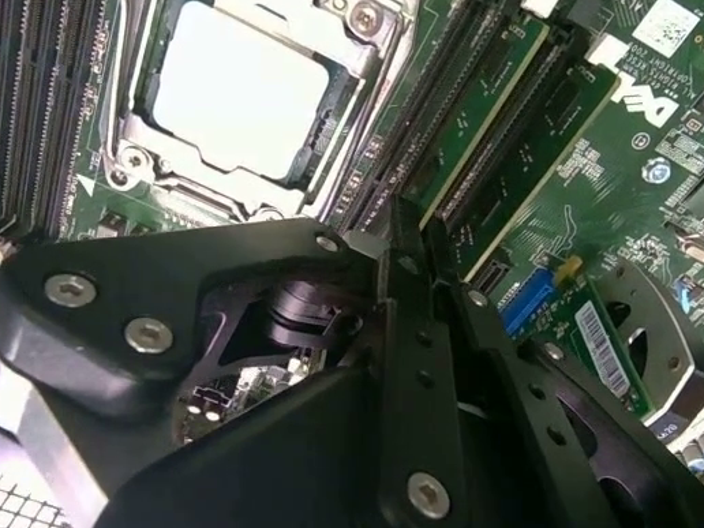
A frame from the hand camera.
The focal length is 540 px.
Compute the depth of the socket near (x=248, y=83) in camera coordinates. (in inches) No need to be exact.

6 in

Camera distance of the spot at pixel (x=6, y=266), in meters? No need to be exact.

0.07 m

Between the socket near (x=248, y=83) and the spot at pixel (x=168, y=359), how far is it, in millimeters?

101 mm

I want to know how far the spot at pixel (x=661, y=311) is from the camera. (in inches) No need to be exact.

5 in

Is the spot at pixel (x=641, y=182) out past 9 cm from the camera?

yes

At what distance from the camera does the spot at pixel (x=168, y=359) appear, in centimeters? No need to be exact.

7 cm

